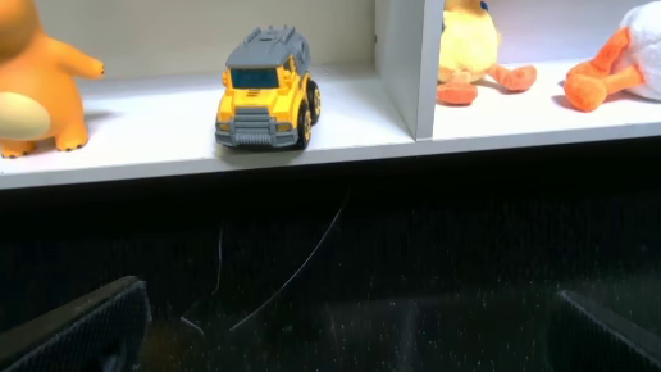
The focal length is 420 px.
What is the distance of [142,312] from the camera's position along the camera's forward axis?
0.101 meters

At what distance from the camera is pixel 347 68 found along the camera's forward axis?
448 mm

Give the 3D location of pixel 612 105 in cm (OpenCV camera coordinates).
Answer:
(22.4, -6.4, 33.0)

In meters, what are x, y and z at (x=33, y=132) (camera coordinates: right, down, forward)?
(-0.216, -0.039, 0.296)

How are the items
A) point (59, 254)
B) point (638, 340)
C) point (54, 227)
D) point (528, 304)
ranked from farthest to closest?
1. point (54, 227)
2. point (59, 254)
3. point (528, 304)
4. point (638, 340)

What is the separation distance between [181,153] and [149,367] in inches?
5.69

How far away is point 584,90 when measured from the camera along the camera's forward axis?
0.321m

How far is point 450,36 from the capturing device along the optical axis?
348 mm

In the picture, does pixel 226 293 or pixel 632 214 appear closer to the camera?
pixel 226 293

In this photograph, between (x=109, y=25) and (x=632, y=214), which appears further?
(x=109, y=25)

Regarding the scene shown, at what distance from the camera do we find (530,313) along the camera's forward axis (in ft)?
0.919

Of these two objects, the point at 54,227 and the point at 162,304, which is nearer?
the point at 162,304

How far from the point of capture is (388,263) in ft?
1.074

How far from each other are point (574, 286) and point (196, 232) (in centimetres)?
30.7

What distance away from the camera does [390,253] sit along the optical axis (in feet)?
1.107

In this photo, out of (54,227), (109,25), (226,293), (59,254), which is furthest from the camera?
(109,25)

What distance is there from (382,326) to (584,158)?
0.310m

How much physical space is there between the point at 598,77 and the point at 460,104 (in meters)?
0.111

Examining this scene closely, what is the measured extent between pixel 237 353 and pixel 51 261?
0.663 ft

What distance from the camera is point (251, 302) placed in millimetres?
302

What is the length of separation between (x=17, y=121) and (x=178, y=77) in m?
0.187

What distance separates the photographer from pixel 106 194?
432 mm

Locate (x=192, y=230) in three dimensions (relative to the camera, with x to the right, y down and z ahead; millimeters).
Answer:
(-125, 40, 376)
